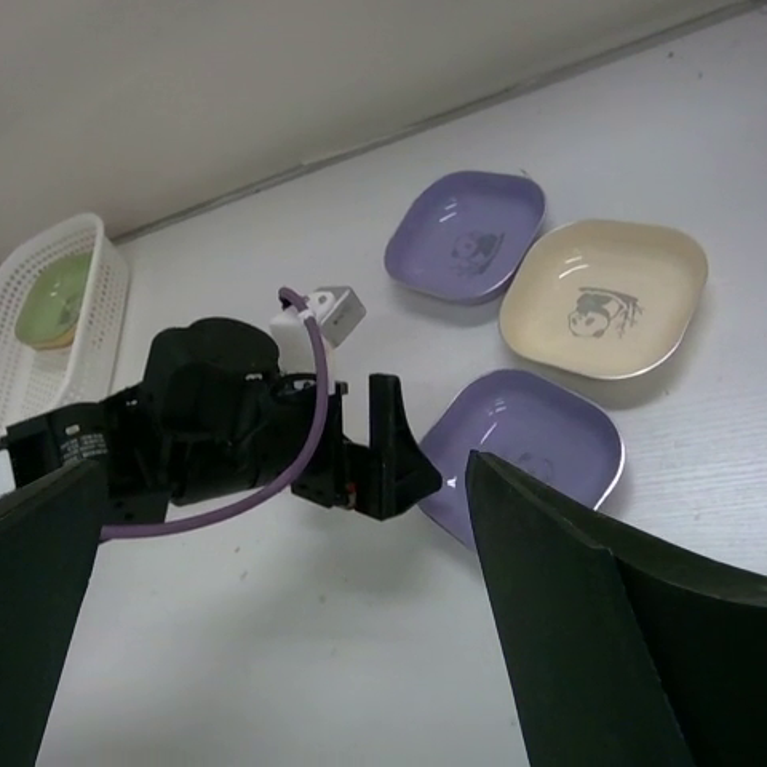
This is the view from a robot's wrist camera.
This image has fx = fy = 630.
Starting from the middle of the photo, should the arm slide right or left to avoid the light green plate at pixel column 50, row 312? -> right
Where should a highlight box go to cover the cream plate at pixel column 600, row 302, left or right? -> right
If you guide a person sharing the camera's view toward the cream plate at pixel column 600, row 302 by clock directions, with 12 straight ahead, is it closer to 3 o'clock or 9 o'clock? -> 3 o'clock
